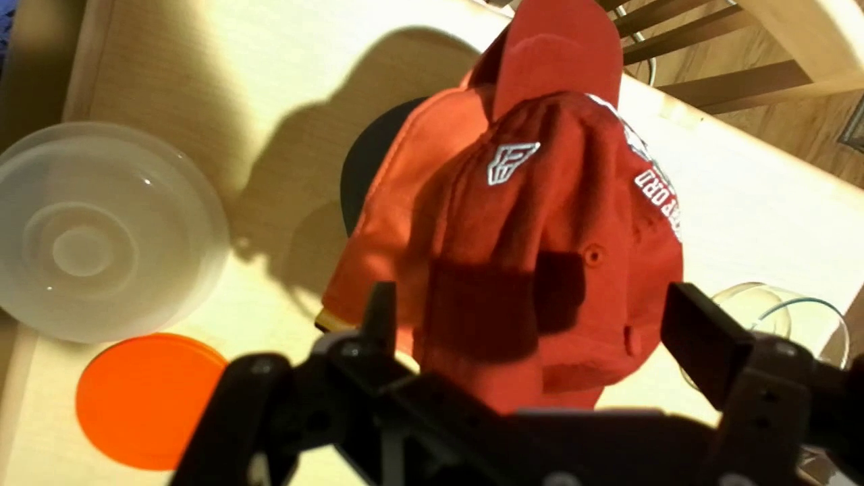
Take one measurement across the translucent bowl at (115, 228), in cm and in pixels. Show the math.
Physical size ≈ 18.9 cm
Edges: (114, 125), (114, 339)
Size in pixels = 339 − 125 = 214 px
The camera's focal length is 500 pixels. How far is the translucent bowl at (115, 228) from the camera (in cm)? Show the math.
Distance = focal length × physical size ÷ size in pixels = 500 × 18.9 ÷ 214 = 44.2 cm
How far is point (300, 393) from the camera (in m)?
0.110
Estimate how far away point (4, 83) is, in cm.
48.6
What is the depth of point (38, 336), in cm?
47.5
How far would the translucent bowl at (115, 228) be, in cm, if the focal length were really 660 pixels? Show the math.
Distance = focal length × physical size ÷ size in pixels = 660 × 18.9 ÷ 214 = 58.3 cm
